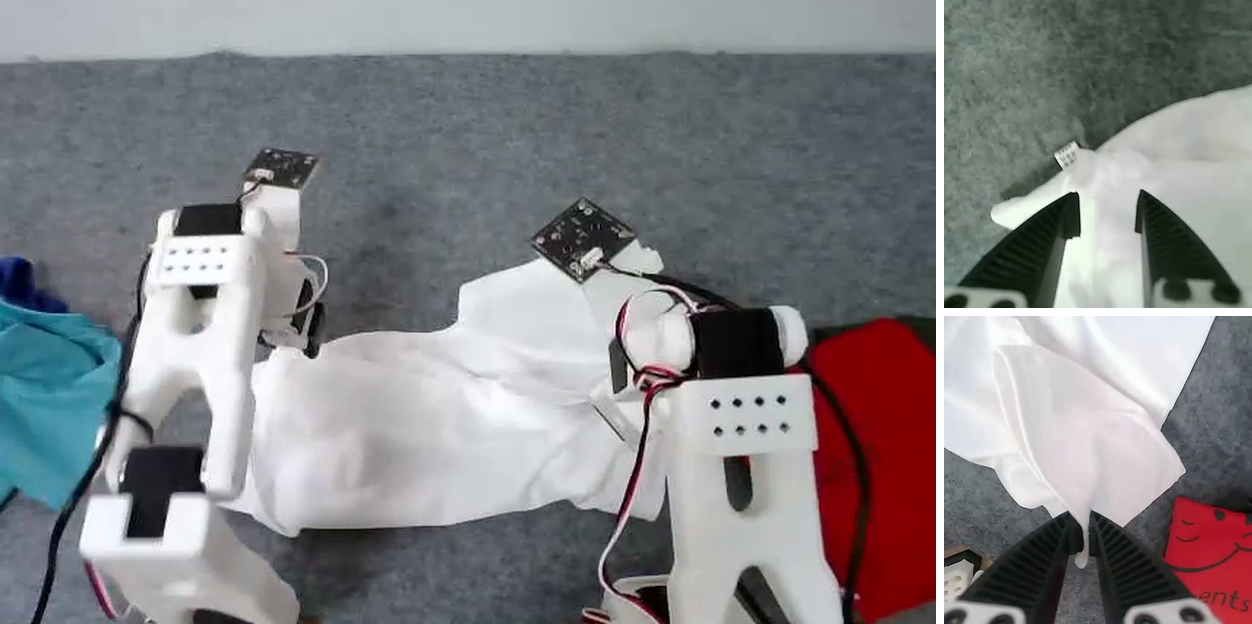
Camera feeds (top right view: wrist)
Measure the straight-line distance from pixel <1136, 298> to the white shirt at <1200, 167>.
Around 0.098 metres

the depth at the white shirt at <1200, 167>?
Around 0.162 metres

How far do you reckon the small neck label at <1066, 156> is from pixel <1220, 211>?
Around 0.096 metres

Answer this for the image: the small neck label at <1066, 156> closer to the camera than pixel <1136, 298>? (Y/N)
Y

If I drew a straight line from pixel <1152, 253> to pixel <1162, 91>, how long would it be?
Around 0.086 metres

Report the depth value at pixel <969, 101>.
Around 0.148 metres

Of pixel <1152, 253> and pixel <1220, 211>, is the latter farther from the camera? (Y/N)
Y

